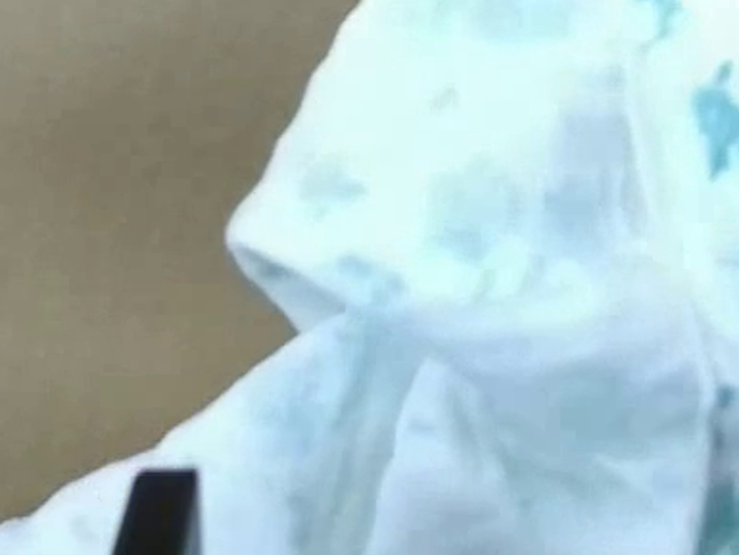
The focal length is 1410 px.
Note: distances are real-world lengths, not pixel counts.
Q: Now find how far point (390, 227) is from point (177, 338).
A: That's roughly 7 centimetres.
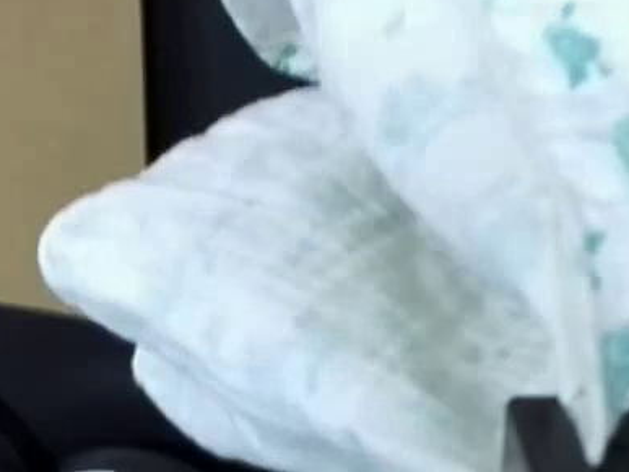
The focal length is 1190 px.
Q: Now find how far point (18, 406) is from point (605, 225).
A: That's roughly 30 centimetres.
